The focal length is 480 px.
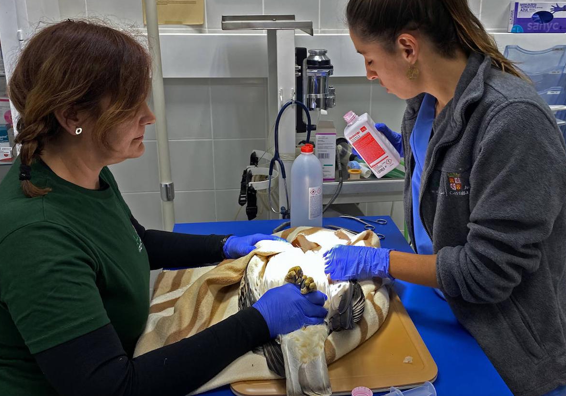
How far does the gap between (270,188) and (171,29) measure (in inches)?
34.5

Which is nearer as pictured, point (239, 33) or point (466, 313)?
point (466, 313)

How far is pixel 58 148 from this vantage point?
88 centimetres

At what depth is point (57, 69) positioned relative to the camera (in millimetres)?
816

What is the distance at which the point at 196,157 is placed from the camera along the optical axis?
7.42ft

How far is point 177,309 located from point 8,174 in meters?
0.44

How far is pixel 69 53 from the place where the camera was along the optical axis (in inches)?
32.6

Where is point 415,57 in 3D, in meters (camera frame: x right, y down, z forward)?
(0.29, -0.31, 1.06)

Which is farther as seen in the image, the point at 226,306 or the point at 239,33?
the point at 239,33

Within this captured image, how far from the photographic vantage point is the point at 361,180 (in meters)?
1.80

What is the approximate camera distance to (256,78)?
2.18 m

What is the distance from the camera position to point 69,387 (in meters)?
0.77

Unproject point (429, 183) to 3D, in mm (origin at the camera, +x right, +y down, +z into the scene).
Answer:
(328, -32, 1081)

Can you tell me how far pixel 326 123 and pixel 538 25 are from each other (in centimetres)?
116

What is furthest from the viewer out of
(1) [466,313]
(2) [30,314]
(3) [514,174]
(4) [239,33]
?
(4) [239,33]

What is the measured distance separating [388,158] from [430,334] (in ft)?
2.78

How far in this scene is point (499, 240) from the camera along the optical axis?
2.97 ft

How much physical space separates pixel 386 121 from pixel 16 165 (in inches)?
68.8

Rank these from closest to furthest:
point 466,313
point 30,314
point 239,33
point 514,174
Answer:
point 30,314 < point 514,174 < point 466,313 < point 239,33

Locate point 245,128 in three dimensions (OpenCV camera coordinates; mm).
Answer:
(-175, -325, 2243)

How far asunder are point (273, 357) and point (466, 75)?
2.28 feet

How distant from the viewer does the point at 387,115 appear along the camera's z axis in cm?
229
